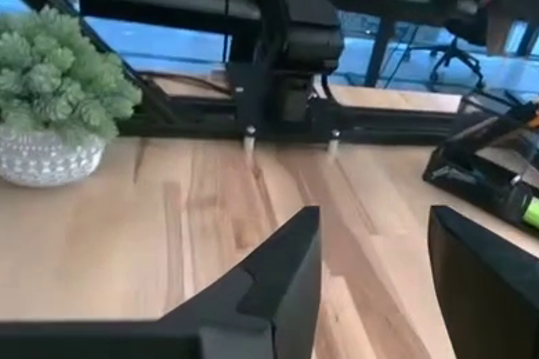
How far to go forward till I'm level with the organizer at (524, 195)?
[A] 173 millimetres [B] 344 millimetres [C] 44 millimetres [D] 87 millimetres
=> [B]
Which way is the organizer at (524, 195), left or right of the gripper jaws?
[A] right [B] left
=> [A]
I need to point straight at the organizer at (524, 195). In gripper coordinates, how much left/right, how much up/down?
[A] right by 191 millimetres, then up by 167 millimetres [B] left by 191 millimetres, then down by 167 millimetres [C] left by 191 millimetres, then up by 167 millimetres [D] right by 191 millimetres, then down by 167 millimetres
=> [D]
